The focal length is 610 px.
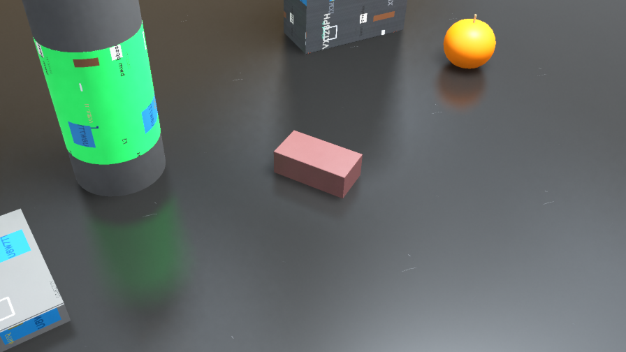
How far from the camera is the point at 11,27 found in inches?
32.41

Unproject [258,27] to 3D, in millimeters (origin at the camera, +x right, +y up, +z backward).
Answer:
(-74, 204, -843)

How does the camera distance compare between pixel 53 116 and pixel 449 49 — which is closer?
pixel 53 116

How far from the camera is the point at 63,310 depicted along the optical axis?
0.47 metres

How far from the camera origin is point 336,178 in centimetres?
57.8

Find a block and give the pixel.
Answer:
(318, 163)

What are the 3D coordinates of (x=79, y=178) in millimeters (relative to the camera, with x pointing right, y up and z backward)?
(-221, -2, -583)

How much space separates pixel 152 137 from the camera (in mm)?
574

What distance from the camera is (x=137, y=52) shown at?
515 millimetres

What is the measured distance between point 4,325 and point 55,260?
0.09m

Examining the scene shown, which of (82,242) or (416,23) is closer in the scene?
(82,242)

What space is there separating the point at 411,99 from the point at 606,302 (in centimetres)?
31.6

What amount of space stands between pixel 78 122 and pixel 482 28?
0.48 metres

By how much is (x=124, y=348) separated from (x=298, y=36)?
1.544 ft

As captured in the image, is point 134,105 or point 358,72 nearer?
point 134,105

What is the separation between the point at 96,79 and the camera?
50.0 cm

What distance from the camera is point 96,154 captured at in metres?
0.55

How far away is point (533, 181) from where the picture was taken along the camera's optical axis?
2.025ft
